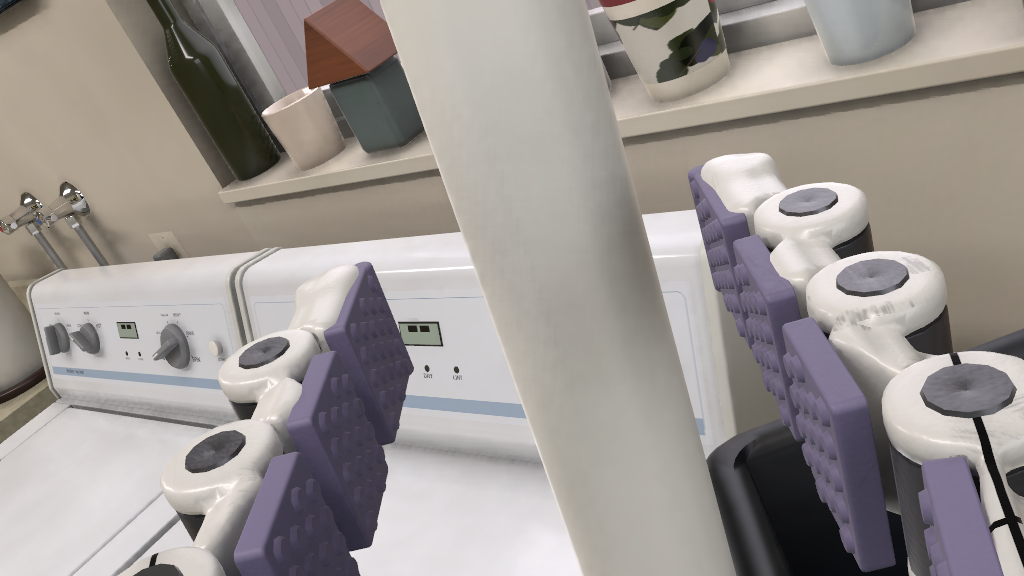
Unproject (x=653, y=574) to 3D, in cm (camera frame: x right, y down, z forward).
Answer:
(3.0, 6.1, 20.9)

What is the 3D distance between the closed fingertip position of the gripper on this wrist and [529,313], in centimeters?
3.3

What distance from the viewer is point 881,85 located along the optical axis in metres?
0.73

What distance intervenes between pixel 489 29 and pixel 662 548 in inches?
4.47

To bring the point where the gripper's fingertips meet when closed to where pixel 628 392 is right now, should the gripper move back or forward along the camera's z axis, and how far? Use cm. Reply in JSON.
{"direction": "forward", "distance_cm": 3.9}

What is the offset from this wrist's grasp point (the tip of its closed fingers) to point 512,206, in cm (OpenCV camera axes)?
(-0.5, -2.0, 2.2)

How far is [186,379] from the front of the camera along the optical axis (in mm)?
1381

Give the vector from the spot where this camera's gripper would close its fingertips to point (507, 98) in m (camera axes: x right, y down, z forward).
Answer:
(-0.006, -0.037, 0.014)

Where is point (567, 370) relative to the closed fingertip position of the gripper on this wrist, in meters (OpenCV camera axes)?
(0.005, 0.010, 0.037)

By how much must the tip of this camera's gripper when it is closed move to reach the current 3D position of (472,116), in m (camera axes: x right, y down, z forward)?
(-0.012, -0.034, 0.016)

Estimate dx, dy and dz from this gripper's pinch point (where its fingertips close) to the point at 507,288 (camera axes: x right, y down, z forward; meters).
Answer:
(-0.006, -0.005, 0.031)

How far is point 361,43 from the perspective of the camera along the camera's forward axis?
1.10 m

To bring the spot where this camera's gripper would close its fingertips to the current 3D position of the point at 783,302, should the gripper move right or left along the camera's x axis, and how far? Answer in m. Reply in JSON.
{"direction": "right", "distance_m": 0.027}

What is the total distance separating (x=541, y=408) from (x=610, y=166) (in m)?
0.05

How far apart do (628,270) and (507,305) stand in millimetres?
23

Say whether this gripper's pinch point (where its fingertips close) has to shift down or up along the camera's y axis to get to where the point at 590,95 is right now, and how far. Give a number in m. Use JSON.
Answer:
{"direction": "up", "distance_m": 0.038}

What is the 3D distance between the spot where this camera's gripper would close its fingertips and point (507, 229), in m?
0.03

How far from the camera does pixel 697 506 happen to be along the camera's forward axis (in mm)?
205

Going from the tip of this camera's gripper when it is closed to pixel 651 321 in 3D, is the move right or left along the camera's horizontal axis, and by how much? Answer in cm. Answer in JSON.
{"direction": "right", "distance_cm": 2.1}

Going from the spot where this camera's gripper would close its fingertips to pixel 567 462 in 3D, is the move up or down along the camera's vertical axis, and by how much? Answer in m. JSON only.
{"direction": "down", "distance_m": 0.030}
